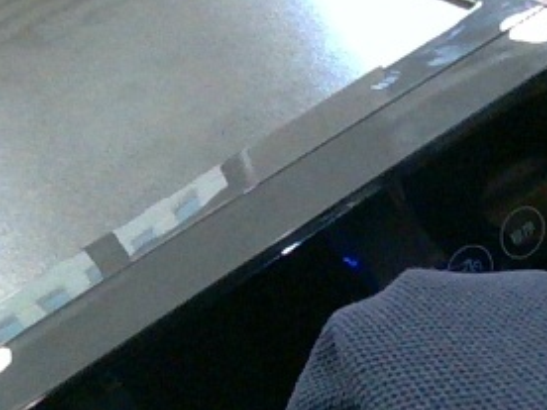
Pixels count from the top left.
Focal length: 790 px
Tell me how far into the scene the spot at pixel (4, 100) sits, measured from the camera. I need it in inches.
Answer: 16.5 inches
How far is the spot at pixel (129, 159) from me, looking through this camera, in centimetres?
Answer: 31.9 centimetres
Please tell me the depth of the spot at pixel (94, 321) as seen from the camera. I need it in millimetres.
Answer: 235 millimetres
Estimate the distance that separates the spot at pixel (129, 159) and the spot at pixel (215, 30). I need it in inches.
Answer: 3.9 inches
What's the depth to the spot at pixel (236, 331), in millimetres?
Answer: 231 millimetres
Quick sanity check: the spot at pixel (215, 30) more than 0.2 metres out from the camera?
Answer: yes
